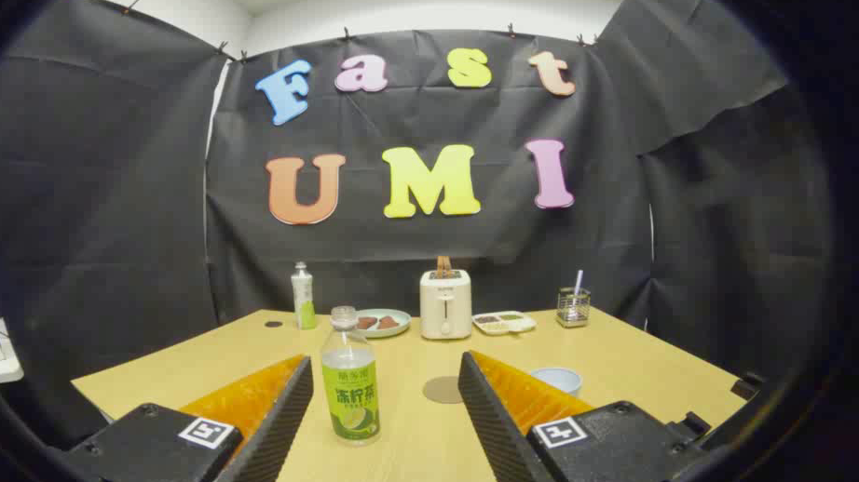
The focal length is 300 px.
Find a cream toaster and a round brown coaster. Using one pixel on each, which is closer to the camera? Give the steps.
Cream toaster: at (445, 303), depth ≈ 67.6 cm
Round brown coaster: at (445, 389), depth ≈ 42.6 cm
Depths: 42.6 < 67.6
Closer to the camera: round brown coaster
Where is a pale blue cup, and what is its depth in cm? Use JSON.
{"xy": [558, 379], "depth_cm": 29.3}
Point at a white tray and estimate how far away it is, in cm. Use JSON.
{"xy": [503, 324], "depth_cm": 70.2}
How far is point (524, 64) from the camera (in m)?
0.95
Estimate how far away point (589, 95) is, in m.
0.90
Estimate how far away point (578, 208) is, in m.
0.95
